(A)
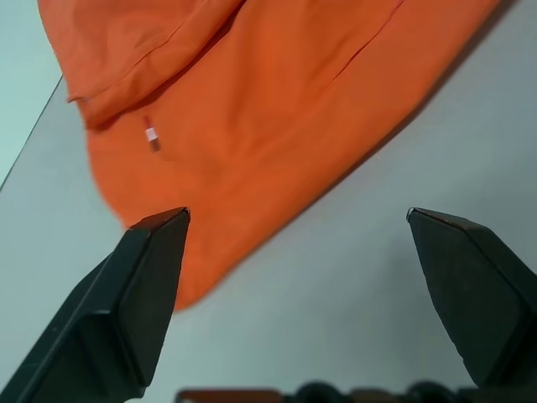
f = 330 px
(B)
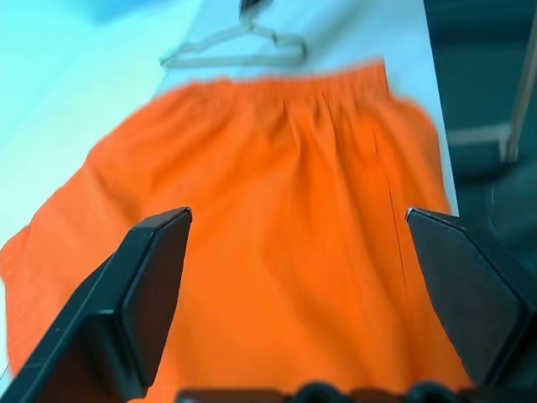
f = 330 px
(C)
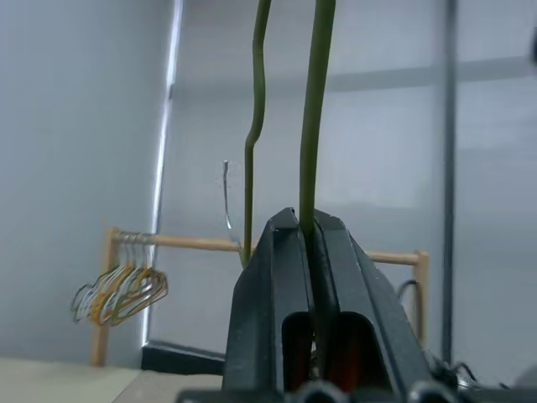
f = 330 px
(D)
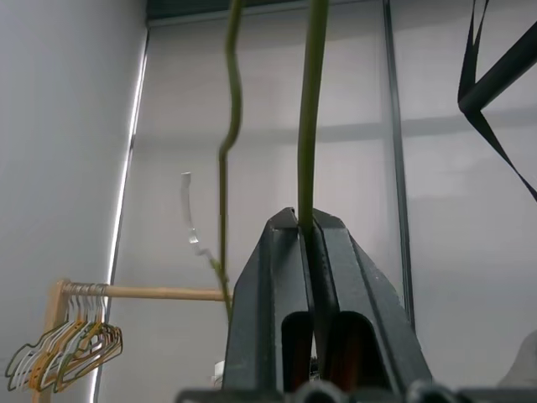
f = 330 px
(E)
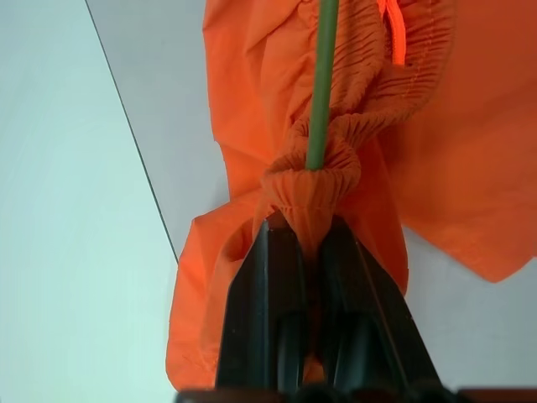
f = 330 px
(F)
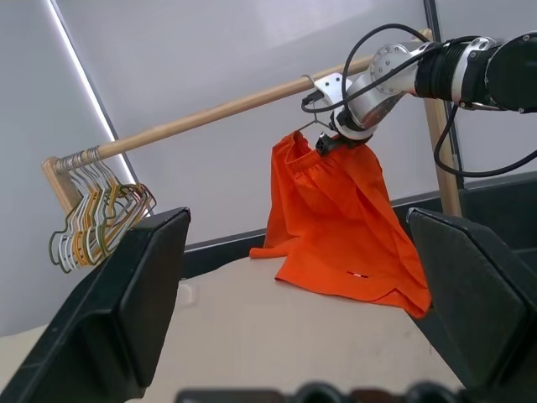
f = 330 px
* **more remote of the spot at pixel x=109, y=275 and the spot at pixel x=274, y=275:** spot at pixel x=274, y=275
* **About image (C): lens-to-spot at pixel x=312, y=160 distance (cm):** 8.4
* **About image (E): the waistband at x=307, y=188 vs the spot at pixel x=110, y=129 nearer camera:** waistband at x=307, y=188
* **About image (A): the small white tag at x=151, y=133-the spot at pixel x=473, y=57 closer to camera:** spot at pixel x=473, y=57
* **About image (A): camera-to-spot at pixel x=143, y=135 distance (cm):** 22.2
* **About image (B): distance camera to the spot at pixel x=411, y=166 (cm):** 23.4
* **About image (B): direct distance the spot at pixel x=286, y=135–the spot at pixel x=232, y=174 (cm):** 6.4
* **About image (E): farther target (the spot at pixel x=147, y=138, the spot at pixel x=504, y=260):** spot at pixel x=147, y=138
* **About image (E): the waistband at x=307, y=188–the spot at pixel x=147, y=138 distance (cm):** 27.8
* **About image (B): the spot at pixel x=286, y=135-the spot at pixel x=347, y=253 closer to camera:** spot at pixel x=347, y=253
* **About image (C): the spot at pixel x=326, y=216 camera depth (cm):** 8.3
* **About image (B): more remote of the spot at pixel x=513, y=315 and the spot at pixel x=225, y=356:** spot at pixel x=225, y=356
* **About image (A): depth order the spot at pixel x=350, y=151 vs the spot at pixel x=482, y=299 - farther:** spot at pixel x=350, y=151
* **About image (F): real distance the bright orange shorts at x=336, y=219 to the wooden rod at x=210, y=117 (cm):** 32.4
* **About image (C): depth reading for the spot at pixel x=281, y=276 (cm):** 6.7
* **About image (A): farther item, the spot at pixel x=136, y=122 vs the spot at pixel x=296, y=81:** spot at pixel x=136, y=122
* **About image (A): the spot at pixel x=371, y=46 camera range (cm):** 16.5
